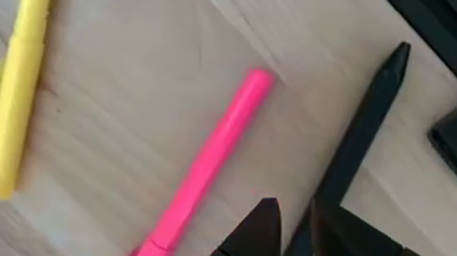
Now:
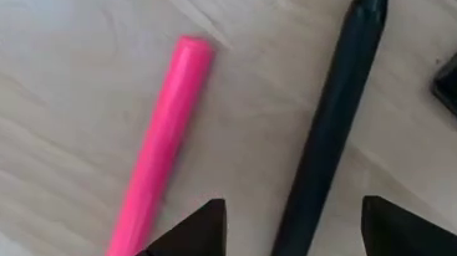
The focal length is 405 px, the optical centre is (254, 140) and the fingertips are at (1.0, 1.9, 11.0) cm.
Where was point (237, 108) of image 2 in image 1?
[282, 127]
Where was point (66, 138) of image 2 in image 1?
[143, 129]
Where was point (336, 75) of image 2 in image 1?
[361, 115]
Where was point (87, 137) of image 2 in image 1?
[160, 131]
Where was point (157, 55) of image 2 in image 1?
[228, 77]
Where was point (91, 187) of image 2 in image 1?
[154, 170]
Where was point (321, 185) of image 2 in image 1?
[337, 193]
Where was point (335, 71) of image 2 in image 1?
[360, 113]
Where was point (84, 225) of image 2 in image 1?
[140, 199]
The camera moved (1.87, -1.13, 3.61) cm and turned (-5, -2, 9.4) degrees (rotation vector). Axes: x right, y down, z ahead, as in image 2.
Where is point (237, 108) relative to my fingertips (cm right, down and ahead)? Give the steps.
Match in image 1: (282, 127)
Lens distortion: small
Corrected for the turn = (282, 127) rotated by (5, 2, -9.4) degrees = (291, 86)
Parallax in x = 291 − 237 = 54 px
Pixels from centre = 291 − 254 = 37 px
Depth = (focal length × move right − pixels from centre × move ahead) ÷ parallax = (405 × 1.87 − 37 × 3.61) ÷ 54 = (757.35 − 133.57) ÷ 54 = 623.78 ÷ 54 = 11.6 cm
Right of the camera = (x − centre x) × depth ÷ focal length = (237 − 254) × 11.6 ÷ 405 = -0.5 cm
Down from the camera = (y − centre y) × depth ÷ focal length = (108 − 140) × 11.6 ÷ 405 = -0.9 cm
From the fingertips = (right, down, depth) − fingertips = (-0.5, -0.9, 11.6) − (1.0, 1.9, 11.0) = (-1.5, -2.8, 0.6) cm
Between the fingers? no
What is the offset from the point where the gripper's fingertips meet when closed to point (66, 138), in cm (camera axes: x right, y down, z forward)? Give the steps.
Match in image 1: (143, 129)
Lens distortion: small
Corrected for the turn = (143, 129) rotated by (5, 2, -9.4) degrees = (154, 111)
Parallax in x = 154 − 66 = 88 px
Pixels from centre = 154 − 254 = -100 px
Depth = (focal length × move right − pixels from centre × move ahead) ÷ parallax = (405 × 1.87 − (-100) × 3.61) ÷ 88 = (757.35 − (-361)) ÷ 88 = 1118.35 ÷ 88 = 12.7 cm
Right of the camera = (x − centre x) × depth ÷ focal length = (66 − 254) × 12.7 ÷ 405 = -5.9 cm
Down from the camera = (y − centre y) × depth ÷ focal length = (138 − 140) × 12.7 ÷ 405 = -0.1 cm
From the fingertips = (right, down, depth) − fingertips = (-5.9, -0.1, 12.7) − (1.0, 1.9, 11.0) = (-6.9, -2.0, 1.7) cm
Between the fingers? no
